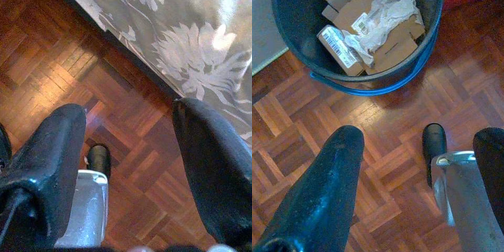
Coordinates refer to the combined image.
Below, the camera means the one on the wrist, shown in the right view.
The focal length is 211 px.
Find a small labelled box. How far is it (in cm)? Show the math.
Location: (340, 47)
Edges: (323, 28), (360, 73)
Size in pixels = √((360 − 323)² + (73 − 28)²) = 58 px
Physical size ≈ 12.5 cm
Distance = focal length × physical size / size in pixels = 211 × 12.5 / 58 = 45.5 cm
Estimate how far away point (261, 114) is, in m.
0.660
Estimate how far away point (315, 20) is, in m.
0.456
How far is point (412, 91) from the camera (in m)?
0.627
